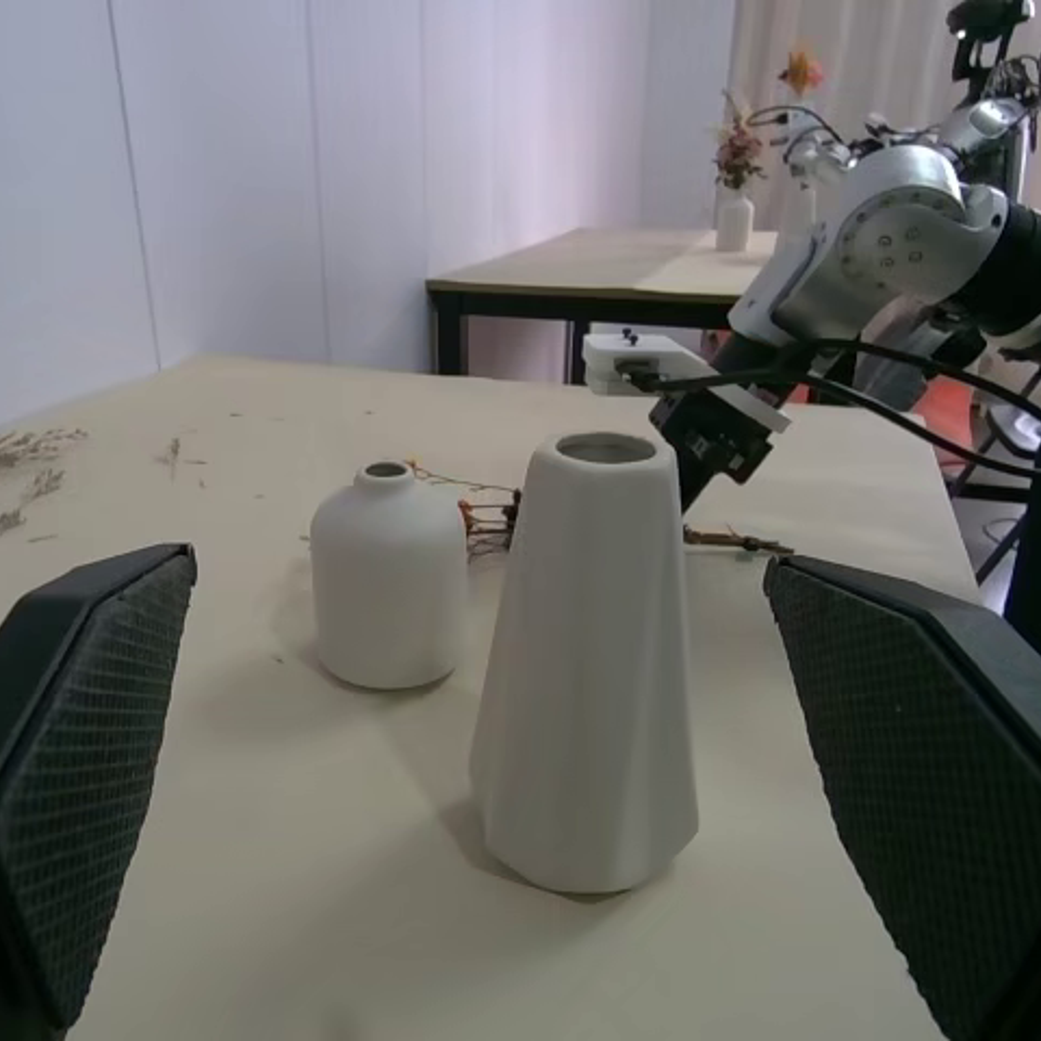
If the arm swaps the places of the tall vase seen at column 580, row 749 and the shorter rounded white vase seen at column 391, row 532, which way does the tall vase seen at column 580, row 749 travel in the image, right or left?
Left
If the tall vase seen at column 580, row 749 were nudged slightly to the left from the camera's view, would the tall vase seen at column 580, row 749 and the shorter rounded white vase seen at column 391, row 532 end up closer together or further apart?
Closer together
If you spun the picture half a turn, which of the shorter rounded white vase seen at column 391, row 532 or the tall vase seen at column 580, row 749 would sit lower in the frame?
The shorter rounded white vase
